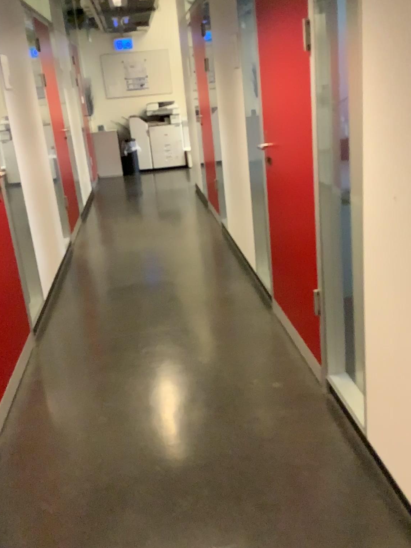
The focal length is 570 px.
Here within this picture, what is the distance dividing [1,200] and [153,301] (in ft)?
4.05

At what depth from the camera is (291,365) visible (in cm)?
293

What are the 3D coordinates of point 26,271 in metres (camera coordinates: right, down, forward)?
(-1.10, -0.02, 3.49)

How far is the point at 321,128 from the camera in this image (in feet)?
7.69

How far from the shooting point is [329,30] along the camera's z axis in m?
2.16

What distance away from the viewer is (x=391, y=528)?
184 cm

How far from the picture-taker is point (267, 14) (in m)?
2.77

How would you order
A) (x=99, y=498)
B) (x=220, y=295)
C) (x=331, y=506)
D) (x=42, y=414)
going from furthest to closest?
1. (x=220, y=295)
2. (x=42, y=414)
3. (x=99, y=498)
4. (x=331, y=506)

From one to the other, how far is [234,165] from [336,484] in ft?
9.49

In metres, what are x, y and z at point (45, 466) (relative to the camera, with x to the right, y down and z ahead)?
(-0.65, 0.78, 2.34)

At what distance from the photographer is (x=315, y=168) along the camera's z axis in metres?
2.46

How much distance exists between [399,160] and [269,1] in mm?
1535

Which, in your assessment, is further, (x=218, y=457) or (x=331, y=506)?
(x=218, y=457)

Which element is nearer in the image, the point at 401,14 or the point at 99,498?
the point at 401,14

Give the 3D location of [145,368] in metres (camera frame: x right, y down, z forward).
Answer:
(-0.32, 0.50, 3.05)

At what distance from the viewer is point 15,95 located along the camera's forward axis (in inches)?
146

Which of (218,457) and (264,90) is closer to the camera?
(218,457)

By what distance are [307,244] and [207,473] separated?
113 centimetres

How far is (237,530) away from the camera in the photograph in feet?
6.29

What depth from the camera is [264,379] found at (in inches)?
111

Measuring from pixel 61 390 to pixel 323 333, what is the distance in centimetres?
135

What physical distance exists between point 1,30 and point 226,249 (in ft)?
7.99

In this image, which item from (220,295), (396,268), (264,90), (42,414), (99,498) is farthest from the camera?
(220,295)
